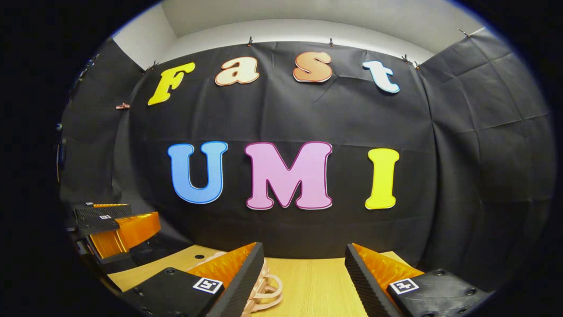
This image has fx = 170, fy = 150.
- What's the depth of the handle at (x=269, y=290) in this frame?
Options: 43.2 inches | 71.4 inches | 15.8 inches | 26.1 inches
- 15.8 inches
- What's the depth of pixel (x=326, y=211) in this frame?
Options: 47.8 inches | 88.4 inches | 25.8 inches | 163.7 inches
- 25.8 inches
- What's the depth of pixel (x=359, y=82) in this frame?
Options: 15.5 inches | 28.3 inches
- 28.3 inches
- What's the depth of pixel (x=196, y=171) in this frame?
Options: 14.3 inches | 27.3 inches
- 27.3 inches
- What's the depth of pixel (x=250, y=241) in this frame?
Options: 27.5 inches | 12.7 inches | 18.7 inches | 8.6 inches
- 27.5 inches
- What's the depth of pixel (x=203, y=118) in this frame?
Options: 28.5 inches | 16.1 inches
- 28.5 inches
